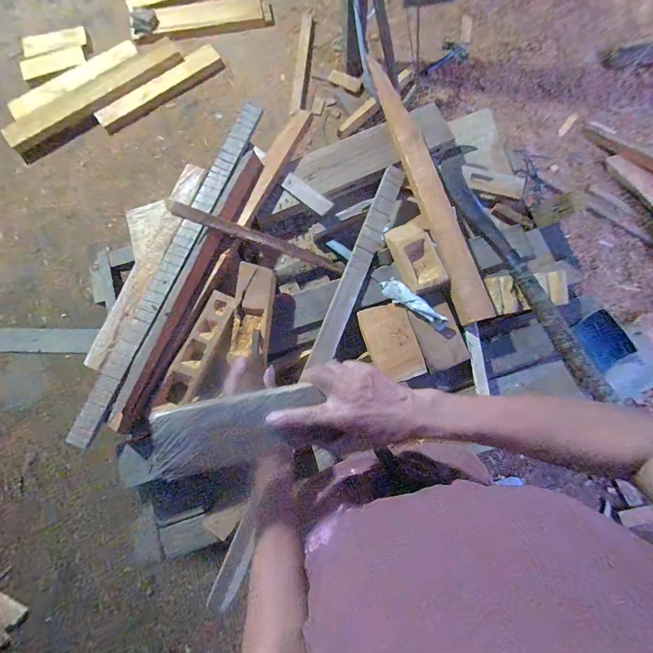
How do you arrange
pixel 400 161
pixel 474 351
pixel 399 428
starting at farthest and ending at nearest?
pixel 400 161 > pixel 474 351 > pixel 399 428

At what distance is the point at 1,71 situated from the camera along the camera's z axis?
1563mm

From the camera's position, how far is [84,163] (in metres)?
1.48

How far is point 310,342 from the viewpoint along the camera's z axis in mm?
647

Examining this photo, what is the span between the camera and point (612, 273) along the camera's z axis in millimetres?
1375

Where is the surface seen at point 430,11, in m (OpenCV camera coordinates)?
(0.527, -1.598, 1.699)

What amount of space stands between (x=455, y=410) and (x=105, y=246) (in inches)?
60.56

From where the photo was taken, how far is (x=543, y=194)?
4.846ft

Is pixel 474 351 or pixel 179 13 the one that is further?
pixel 179 13

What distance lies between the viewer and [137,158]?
150.6cm

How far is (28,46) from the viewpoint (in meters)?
1.51

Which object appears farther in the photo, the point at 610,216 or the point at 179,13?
the point at 179,13

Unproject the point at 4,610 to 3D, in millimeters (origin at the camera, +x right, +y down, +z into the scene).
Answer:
(-1114, 981, 1156)

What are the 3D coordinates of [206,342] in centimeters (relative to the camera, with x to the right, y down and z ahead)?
(-21.8, 2.8, 61.0)

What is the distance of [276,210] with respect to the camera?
68.8 cm

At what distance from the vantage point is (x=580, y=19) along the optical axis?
63.81 inches

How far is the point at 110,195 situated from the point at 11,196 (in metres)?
0.42

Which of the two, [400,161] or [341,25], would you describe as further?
[341,25]

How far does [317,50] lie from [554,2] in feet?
3.92

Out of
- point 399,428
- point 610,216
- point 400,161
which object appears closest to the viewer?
point 399,428

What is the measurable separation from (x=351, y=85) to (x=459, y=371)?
4.880 ft

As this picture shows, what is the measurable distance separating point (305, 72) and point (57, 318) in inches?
59.53

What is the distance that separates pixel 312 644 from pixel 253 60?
2.01 metres
